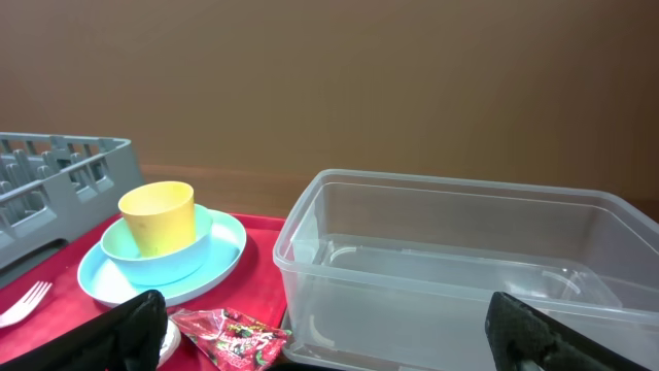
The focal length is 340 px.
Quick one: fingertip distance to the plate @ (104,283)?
36.6 cm away.

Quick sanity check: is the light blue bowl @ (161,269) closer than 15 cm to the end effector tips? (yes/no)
no

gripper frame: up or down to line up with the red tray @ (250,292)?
In the tool frame, the vertical direction toward the red tray @ (250,292) is down.

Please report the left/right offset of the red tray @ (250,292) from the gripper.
Close to 8.2 cm left.

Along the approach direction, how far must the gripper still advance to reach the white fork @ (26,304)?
Something like 18.2 cm.

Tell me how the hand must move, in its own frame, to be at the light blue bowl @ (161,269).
Go 17.0 cm left, 14.9 cm down and 20.0 cm forward.

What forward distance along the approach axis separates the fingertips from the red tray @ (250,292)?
20.4 cm ahead.

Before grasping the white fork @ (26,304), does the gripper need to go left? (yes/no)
yes

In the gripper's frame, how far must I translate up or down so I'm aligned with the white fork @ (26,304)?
The TCP, moving up or down in gripper coordinates to center on the white fork @ (26,304), needs to go 18.1 cm down.

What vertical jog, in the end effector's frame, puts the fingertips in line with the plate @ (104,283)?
The up/down offset of the plate @ (104,283) from the tool axis, in gripper coordinates, is 17.7 cm down.

